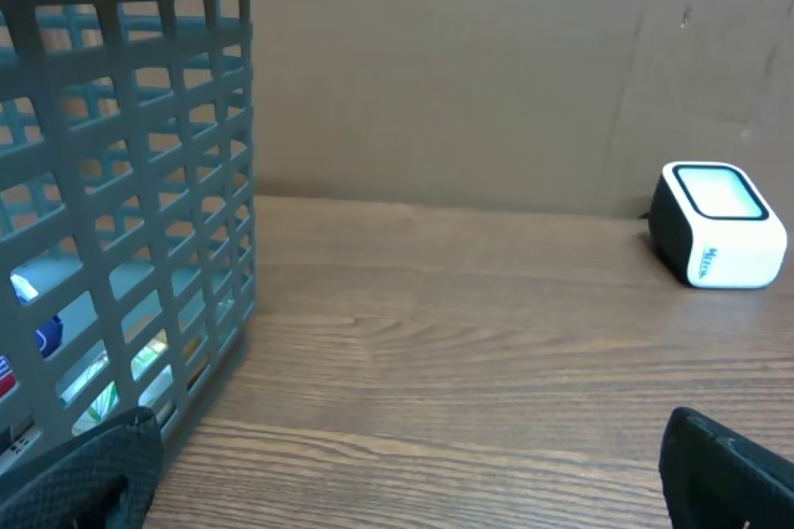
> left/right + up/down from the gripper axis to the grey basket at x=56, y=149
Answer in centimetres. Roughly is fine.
To line the gripper up with the grey basket at x=56, y=149 in its own frame, it should move 11cm left and 4cm up.
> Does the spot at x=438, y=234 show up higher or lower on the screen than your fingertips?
The spot at x=438, y=234 is higher in the image.
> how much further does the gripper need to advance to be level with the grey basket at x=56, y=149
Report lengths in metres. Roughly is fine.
0.08m or so.
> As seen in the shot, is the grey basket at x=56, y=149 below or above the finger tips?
In the shot, the grey basket at x=56, y=149 is above the finger tips.
